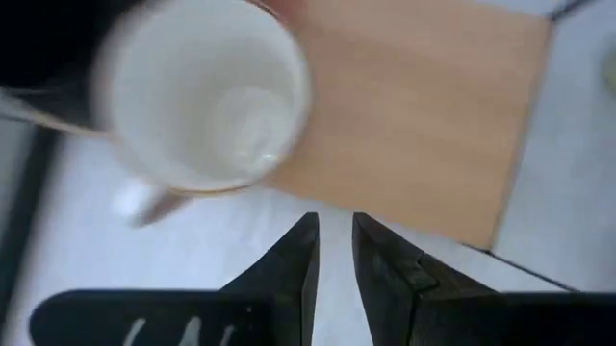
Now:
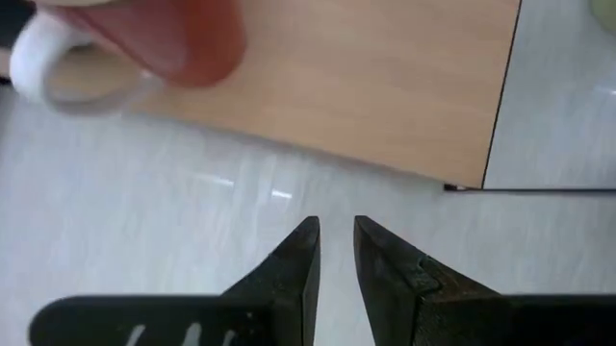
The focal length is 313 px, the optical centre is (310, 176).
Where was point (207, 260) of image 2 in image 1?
hidden
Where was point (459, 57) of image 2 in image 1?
[486, 124]
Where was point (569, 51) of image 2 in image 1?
[591, 110]
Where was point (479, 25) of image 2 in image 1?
[507, 95]
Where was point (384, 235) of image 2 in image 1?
on the gripper
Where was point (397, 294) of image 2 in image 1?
on the gripper
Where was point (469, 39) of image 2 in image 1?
[496, 108]
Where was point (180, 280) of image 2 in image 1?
hidden
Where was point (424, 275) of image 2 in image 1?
on the gripper
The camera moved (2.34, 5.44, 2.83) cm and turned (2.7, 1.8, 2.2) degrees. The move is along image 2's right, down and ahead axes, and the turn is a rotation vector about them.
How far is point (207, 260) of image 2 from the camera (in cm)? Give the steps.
Same point in image 1: hidden, so can't triangulate
Depth ≈ 26.9 cm
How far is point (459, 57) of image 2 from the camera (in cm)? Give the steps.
Same point in image 1: (486, 124)
Lens distortion: small
With the camera's turn undone = (486, 124) rotated by (-2.7, -1.8, -2.2) degrees = (470, 133)
Shift in y = 133 - 57 = 76 px
Pixels from centre = 133 - 176 = -43 px
Depth = (focal length · move down - pixels from centre · move ahead) / shift = (313 · 5.44 - (-43) · 2.83) / 76 = (1702.72 - (-121.69)) / 76 = 1824.41 / 76 = 24.0 cm
